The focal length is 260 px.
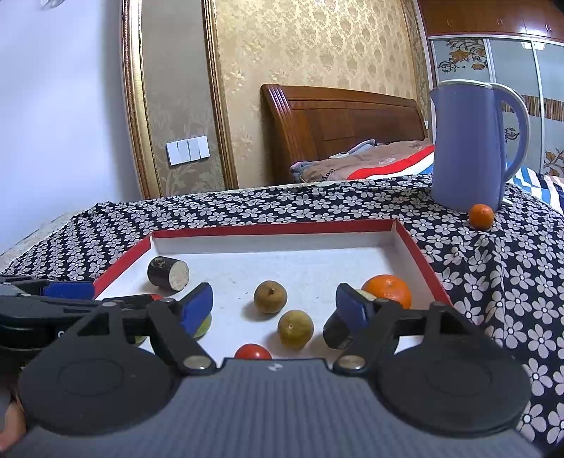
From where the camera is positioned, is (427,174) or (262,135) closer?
(427,174)

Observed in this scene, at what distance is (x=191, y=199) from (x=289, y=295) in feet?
1.482

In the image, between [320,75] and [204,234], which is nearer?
[204,234]

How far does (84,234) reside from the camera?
18.97 inches

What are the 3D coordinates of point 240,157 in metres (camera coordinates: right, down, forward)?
(-0.153, -0.302, 1.181)

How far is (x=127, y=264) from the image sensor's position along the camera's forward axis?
0.916 feet

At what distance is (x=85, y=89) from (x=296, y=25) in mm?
1163

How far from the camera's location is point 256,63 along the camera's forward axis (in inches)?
44.16

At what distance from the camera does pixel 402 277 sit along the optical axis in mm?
235

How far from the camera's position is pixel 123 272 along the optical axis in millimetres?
270

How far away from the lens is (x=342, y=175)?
1.002 m

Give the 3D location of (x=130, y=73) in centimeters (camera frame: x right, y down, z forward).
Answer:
(-53.1, -55.2, 74.9)

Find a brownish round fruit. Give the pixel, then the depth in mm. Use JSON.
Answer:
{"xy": [270, 297], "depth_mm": 208}

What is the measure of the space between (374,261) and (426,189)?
1.023 feet

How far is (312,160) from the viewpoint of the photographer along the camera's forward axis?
1267 mm

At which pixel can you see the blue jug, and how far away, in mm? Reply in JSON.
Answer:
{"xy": [469, 148], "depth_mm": 344}

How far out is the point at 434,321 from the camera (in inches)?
2.72

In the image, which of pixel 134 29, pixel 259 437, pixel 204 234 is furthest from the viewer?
pixel 134 29

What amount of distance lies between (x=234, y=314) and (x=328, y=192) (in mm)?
342
